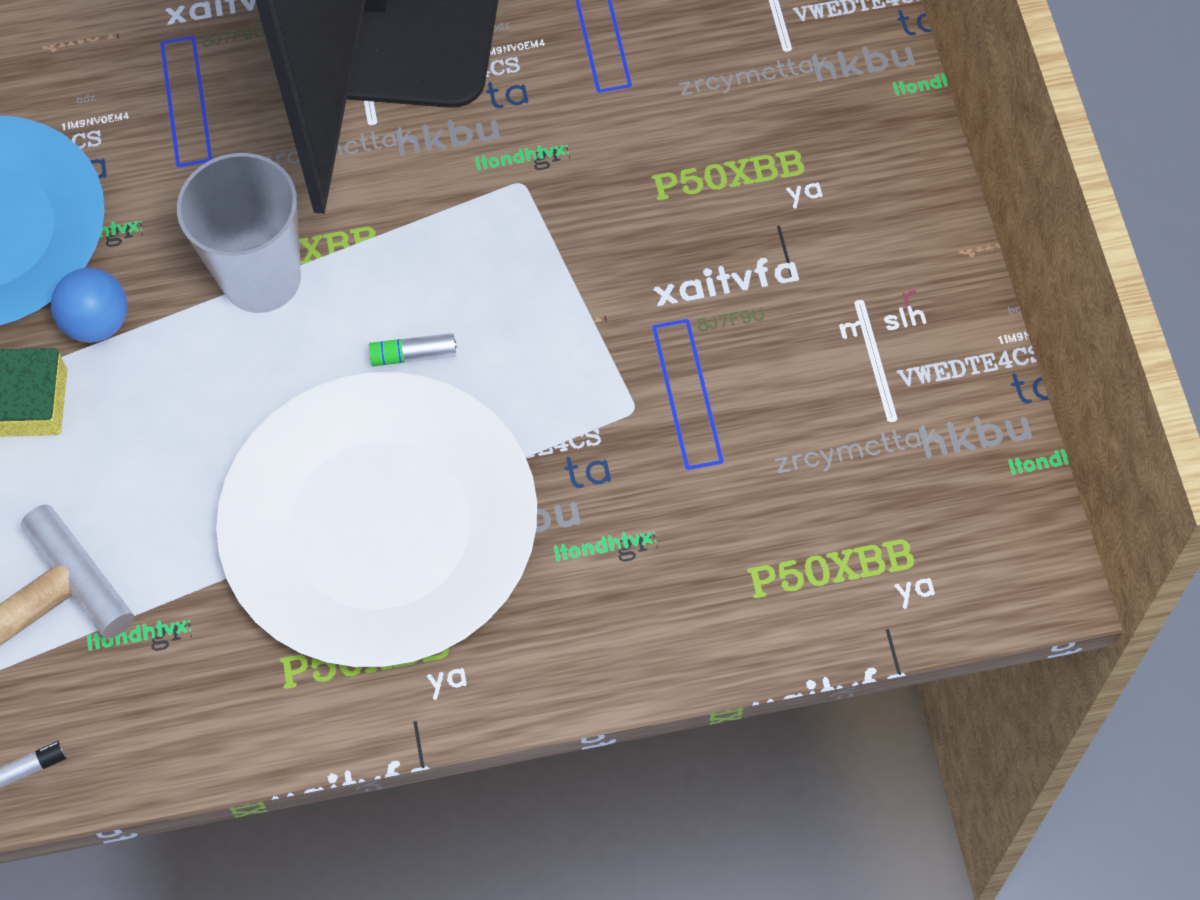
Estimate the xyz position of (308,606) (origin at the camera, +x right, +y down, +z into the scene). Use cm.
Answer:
(-21.0, 11.3, 154.6)

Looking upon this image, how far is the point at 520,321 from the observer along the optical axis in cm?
165.1

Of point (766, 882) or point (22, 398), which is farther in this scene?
point (766, 882)

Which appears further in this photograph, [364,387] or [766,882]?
[766,882]

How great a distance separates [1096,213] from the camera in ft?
4.691

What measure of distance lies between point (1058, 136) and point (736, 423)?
12.64 inches

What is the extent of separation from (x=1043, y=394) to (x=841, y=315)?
164 mm

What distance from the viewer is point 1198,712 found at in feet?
7.657

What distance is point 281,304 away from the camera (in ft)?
5.440

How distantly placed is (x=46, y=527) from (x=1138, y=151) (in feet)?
5.170

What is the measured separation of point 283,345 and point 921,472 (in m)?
0.495

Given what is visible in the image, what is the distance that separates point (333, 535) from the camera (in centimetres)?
157.5

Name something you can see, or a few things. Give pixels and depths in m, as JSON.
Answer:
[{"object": "plate", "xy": [376, 519], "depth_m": 1.579}, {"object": "ball", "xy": [89, 305], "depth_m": 1.606}]

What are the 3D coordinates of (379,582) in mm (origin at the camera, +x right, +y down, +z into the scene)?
(-160, 96, 1558)

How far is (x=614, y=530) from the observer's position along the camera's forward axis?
5.171ft

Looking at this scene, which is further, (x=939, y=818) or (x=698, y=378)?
(x=939, y=818)

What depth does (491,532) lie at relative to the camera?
1567 mm

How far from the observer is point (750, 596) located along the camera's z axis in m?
1.552
